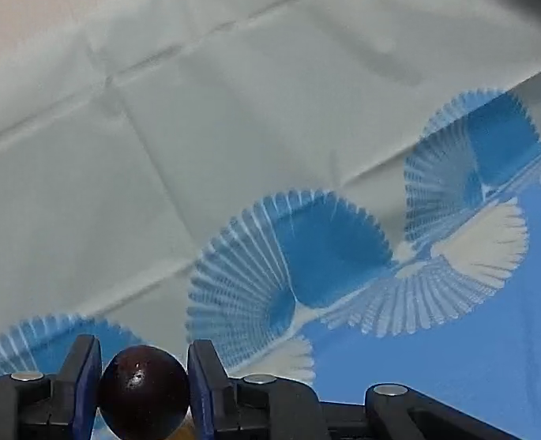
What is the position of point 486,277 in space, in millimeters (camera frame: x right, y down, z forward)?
(234, 60, 604)

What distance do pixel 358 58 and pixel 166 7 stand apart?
0.789 ft

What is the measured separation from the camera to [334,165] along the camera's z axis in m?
0.690

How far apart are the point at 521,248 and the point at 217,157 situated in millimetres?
357

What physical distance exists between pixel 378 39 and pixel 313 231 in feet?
0.837

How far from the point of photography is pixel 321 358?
609 millimetres

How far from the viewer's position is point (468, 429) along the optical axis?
85 millimetres

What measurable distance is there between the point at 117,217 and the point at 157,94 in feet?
0.476

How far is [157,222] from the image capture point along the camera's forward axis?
64.0cm

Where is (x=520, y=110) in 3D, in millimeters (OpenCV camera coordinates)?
(357, -149, 772)

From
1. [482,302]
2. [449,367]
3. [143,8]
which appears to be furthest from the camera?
[143,8]

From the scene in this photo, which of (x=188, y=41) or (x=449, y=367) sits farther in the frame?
(x=188, y=41)

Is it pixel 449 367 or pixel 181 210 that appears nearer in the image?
pixel 449 367

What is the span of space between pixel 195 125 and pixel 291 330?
0.844 ft

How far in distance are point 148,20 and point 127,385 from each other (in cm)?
59.9

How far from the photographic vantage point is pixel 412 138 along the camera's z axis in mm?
719

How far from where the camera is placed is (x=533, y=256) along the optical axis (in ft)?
1.947

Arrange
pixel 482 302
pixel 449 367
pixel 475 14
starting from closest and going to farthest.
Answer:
pixel 449 367, pixel 482 302, pixel 475 14

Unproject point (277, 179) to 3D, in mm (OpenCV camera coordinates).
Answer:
(8, -45, 673)

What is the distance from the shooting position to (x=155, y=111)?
0.641m

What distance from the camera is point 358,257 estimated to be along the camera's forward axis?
2.298ft

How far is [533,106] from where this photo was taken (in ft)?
2.557

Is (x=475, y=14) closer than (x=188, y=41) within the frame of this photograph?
No
